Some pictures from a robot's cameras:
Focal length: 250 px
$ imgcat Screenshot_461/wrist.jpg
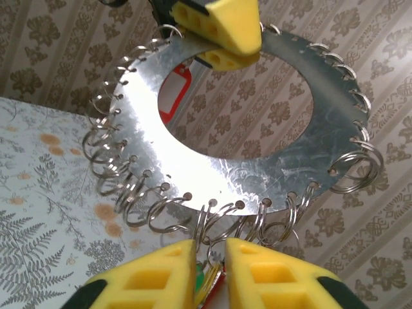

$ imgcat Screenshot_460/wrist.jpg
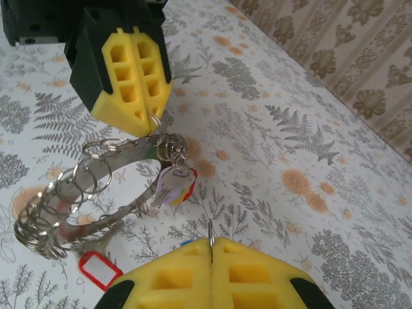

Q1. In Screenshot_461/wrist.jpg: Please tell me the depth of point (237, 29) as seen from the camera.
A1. 15.3 centimetres

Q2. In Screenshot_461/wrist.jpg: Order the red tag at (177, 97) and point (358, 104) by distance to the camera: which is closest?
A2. point (358, 104)

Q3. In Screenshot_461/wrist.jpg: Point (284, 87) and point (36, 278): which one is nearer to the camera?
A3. point (36, 278)

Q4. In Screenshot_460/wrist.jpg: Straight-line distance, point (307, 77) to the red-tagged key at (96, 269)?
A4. 56.4 centimetres

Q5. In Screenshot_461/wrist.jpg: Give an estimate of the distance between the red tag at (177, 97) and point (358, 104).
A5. 11.0 centimetres

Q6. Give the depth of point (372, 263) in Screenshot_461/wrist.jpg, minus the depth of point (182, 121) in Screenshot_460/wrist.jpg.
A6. 14.2 centimetres

